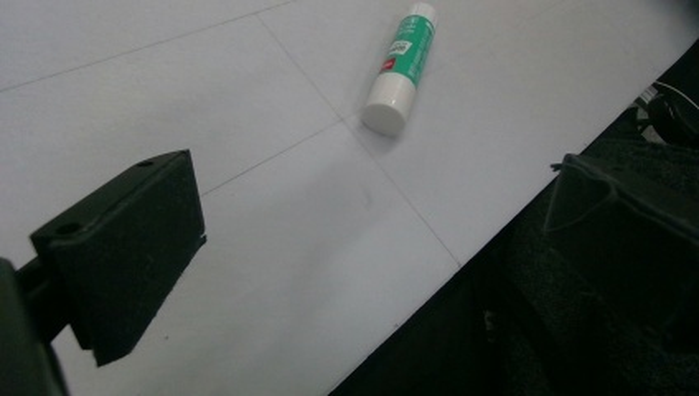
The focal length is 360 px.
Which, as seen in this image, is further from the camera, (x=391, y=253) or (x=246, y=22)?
(x=246, y=22)

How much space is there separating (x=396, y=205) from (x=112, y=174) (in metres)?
0.140

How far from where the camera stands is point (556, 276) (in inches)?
9.00

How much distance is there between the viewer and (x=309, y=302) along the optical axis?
6.53 inches

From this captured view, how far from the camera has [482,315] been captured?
232 millimetres

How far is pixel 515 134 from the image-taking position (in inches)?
9.68

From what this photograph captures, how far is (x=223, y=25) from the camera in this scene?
0.709 feet

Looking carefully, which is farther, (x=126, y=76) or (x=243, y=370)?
(x=126, y=76)

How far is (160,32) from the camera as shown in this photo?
20.3 centimetres

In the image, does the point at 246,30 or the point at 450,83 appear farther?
the point at 450,83

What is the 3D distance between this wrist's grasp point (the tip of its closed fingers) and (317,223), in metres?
0.079

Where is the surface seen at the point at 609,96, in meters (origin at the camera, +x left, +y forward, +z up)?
(-0.214, 0.293, 0.084)

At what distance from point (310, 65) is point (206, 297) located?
0.483 feet

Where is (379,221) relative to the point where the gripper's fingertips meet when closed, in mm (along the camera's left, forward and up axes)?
(-11, 84, -17)

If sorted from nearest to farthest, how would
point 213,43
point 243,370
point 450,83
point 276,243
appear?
1. point 243,370
2. point 276,243
3. point 213,43
4. point 450,83

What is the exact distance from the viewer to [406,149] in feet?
0.708

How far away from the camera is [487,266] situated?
0.232 metres

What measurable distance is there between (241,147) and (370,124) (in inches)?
2.93

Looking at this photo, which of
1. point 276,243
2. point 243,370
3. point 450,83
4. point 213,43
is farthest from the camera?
point 450,83

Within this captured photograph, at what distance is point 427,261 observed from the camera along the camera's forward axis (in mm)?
191

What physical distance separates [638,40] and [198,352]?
446 millimetres

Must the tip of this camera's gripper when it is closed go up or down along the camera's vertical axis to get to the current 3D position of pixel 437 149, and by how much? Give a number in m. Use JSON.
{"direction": "up", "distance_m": 0.026}

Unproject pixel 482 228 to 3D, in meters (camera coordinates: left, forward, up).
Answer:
(-0.077, 0.208, -0.018)

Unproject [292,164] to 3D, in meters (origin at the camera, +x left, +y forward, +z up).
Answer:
(0.031, 0.192, 0.018)

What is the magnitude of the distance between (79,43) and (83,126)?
0.052m

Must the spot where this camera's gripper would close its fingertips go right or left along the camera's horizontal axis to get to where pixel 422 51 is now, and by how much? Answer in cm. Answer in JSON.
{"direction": "right", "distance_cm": 4.0}
